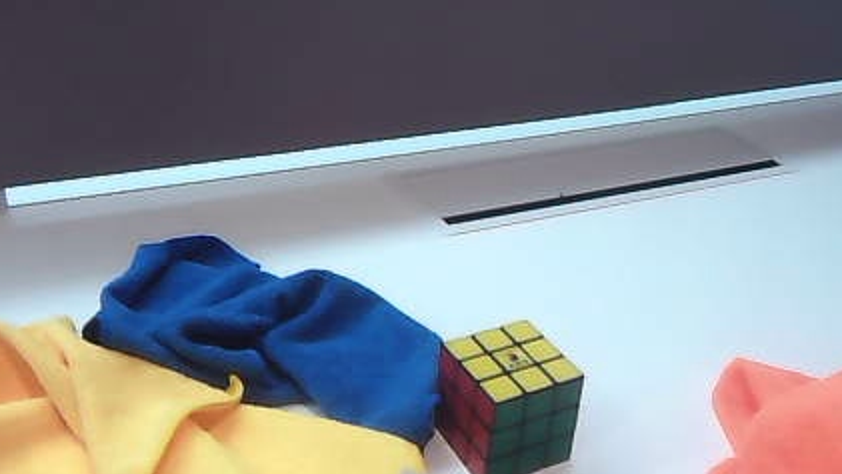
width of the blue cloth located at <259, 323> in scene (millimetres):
77
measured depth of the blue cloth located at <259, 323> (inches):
21
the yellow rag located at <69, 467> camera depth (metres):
0.46
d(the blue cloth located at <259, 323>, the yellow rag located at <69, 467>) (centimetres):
13
